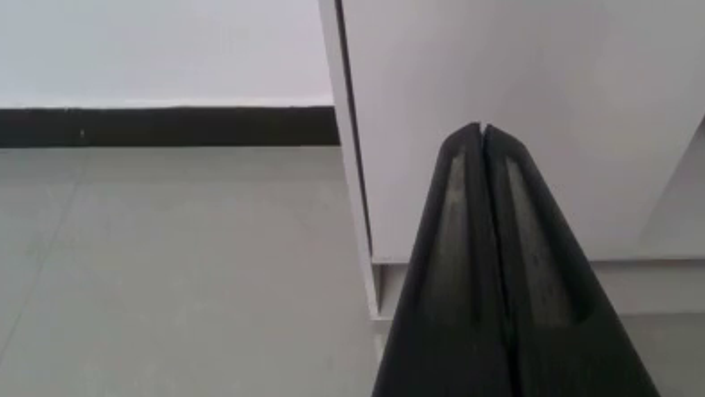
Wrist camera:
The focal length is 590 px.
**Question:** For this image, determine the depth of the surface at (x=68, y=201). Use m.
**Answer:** 0.640m

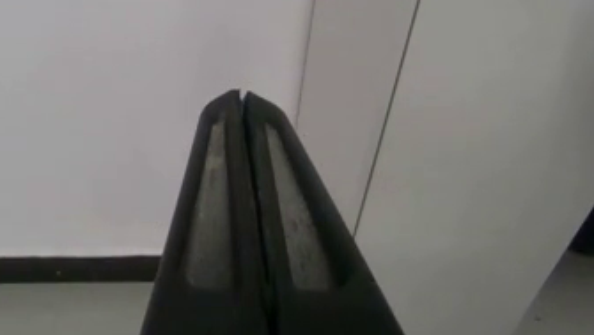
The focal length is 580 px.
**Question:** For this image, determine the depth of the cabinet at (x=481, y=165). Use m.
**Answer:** 0.493m

